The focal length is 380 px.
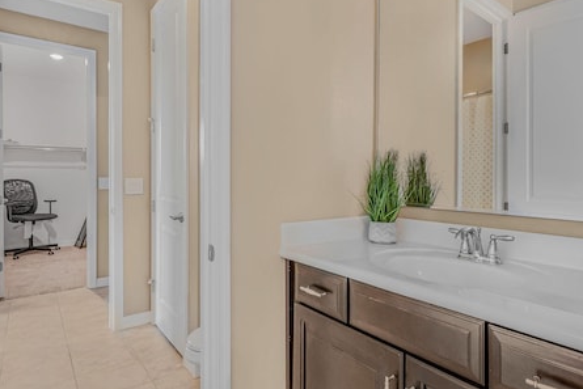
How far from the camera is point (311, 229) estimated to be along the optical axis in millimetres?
1526

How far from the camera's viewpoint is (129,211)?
3.04 metres

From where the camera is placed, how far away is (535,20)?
116cm

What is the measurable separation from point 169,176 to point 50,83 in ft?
16.0

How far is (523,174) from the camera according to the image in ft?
4.01

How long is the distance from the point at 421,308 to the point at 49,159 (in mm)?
6792

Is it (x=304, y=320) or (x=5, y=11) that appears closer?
(x=304, y=320)

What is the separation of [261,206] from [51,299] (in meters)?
3.23

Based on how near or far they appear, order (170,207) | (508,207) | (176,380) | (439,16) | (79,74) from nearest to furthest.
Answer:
(508,207) → (439,16) → (176,380) → (170,207) → (79,74)

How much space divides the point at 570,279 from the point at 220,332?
1.11 meters

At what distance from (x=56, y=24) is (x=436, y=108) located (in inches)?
145

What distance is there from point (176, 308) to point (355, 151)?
1719 mm

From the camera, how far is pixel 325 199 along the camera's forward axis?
158cm

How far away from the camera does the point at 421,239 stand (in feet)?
5.06

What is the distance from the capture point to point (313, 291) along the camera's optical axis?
1296 mm

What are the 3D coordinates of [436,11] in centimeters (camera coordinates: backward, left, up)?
(-150, -61, 77)

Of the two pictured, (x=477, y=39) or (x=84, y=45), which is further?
(x=84, y=45)

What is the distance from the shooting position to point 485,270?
3.82 feet

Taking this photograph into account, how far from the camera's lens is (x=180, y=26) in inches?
97.4

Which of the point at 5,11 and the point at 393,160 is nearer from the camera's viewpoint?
the point at 393,160

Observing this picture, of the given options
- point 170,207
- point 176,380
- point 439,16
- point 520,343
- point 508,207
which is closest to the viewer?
point 520,343

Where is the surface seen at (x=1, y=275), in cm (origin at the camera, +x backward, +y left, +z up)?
(-382, 260, -73)

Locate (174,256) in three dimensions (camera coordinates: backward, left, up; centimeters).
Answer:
(-262, 75, -40)
